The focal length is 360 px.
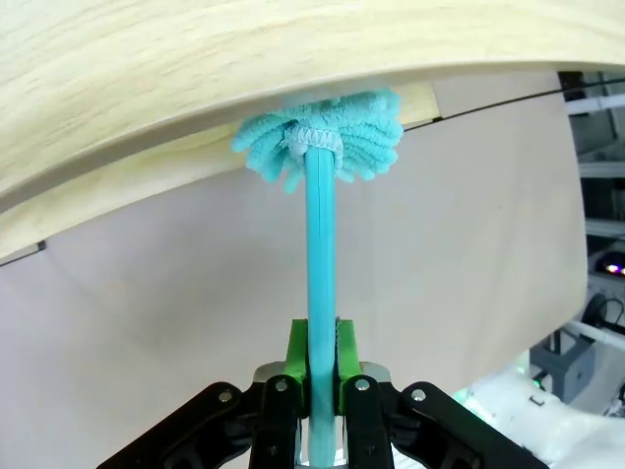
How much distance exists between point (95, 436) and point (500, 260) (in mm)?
635

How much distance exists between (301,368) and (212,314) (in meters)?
0.30

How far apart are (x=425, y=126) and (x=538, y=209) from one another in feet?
0.82

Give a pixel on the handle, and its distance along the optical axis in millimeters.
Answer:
[320, 245], 114 millimeters

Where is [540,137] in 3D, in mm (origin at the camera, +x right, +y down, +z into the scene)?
(372, -160, 485)

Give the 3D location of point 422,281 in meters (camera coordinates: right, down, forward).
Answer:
(0.145, 0.061, 0.452)

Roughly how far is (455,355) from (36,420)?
2.040 feet

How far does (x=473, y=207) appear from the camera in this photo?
46.1cm

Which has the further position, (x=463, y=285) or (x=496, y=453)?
(x=463, y=285)

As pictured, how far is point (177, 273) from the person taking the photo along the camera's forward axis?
0.38m

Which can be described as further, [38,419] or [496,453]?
[38,419]

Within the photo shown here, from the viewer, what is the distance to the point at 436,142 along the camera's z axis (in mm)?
435

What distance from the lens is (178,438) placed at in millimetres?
81

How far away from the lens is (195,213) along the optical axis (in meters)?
0.37

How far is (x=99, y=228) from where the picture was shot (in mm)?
347

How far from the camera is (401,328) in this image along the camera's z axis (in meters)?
0.45

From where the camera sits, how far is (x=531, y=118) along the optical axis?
1.561ft
